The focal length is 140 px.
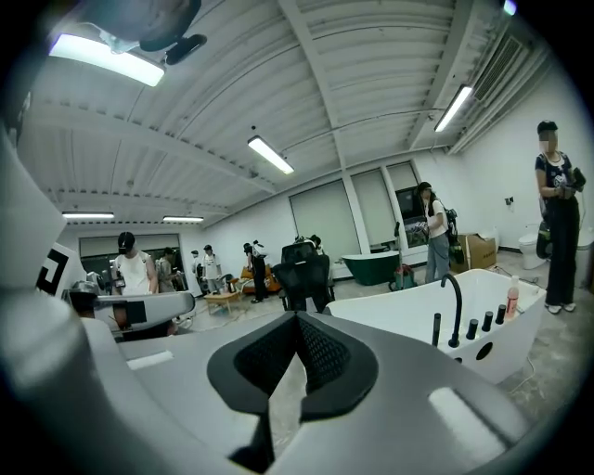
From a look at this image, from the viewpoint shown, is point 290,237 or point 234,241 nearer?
point 290,237

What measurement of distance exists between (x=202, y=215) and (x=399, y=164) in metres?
5.92

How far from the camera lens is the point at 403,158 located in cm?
261.5

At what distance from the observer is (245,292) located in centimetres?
366.0

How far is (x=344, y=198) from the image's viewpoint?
326.8 centimetres

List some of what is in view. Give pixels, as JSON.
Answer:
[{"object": "bathtub", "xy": [418, 325]}]

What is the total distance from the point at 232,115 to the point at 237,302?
371.6cm

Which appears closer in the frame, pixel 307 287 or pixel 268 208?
pixel 307 287

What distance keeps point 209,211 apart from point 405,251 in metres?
5.16

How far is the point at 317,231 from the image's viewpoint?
353.5cm

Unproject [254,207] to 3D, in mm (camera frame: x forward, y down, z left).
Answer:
(4089, -987, 1297)

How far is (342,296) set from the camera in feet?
7.82

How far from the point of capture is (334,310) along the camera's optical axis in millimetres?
1033

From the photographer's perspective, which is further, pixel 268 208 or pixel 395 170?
pixel 268 208

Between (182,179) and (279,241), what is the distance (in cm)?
271.0

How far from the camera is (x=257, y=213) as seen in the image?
4.06 meters

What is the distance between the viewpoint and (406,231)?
284.0 centimetres

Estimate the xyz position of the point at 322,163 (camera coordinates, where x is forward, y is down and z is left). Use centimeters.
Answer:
(300.6, -177.8, -58.2)
